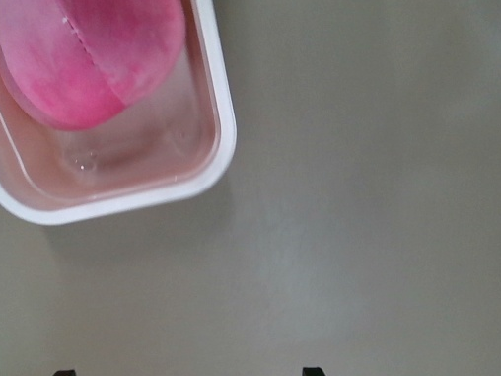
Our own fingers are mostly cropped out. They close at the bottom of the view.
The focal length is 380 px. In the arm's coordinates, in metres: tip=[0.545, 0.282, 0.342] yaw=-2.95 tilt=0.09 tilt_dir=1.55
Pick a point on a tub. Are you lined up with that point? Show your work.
Tub: at (218, 146)
Spot straight below the gripper: (209, 227)
Offset right in the picture ≈ 0.011 m
Offset up in the picture ≈ 0.101 m
Picture right, in the arm's axes = (cos(yaw), sin(yaw)) = (cos(-2.95), sin(-2.95)) = (-0.982, -0.190)
Picture up, in the arm's axes = (-sin(yaw), cos(yaw)) = (0.190, -0.982)
Move = offset right × picture right + offset up × picture up = 0.011 × (-0.982, -0.190) + 0.101 × (0.190, -0.982) = (0.008, -0.101) m
Target = tip + move = (0.545, 0.282) + (0.008, -0.101) = (0.553, 0.181) m
Distance to move = √(0.008² + (-0.101)²) = 0.101 m
Lined up (within 0.02 m)? 0.101 ≥ 0.02, so no
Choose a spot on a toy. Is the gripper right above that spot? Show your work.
Toy: at (84, 57)
Spot straight below the gripper: (209, 227)
Offset right in the picture ≈ -0.105 m
Offset up in the picture ≈ 0.178 m
Picture right, in the arm's axes = (cos(yaw), sin(yaw)) = (cos(-2.95), sin(-2.95)) = (-0.982, -0.190)
Picture up, in the arm's axes = (-sin(yaw), cos(yaw)) = (0.190, -0.982)
Move = offset right × picture right + offset up × picture up = -0.105 × (-0.982, -0.190) + 0.178 × (0.190, -0.982) = (0.137, -0.155) m
Target = tip + move = (0.545, 0.282) + (0.137, -0.155) = (0.682, 0.127) m
Distance to move = √(0.137² + (-0.155)²) = 0.207 m
Lined up (within 0.02 m)? 0.207 ≥ 0.02, so no
